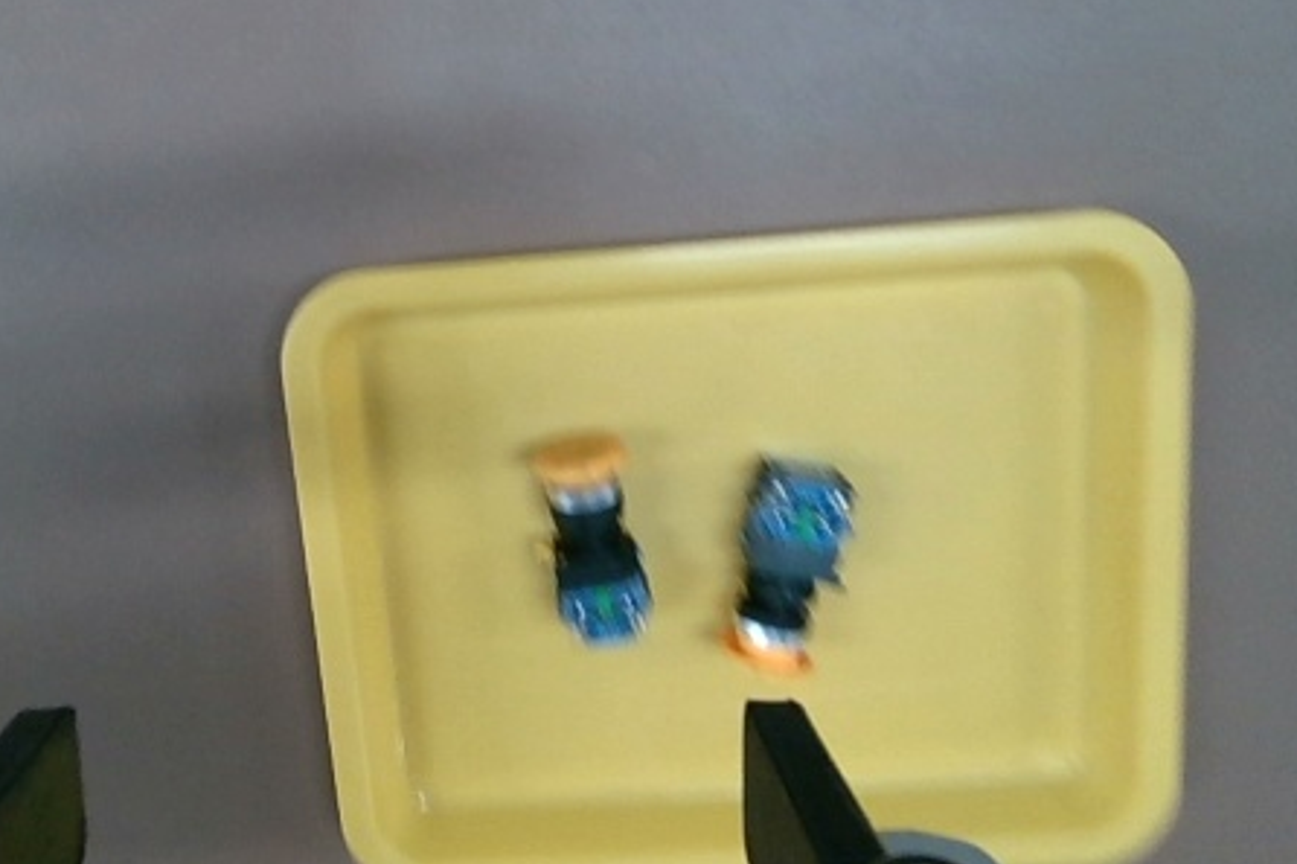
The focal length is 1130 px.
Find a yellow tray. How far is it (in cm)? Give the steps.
Position in the image: (987, 373)
Opposite edges: (312, 579), (1184, 537)
Size in the image = √((1184 - 312)² + (579 - 537)²) = 873 px
Physical size ≈ 33.2 cm
Distance = focal length × physical size / size in the image = 1130 × 33.2 / 873 = 43.0 cm
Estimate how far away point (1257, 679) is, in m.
0.452
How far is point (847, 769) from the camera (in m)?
0.474
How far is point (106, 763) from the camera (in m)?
0.496
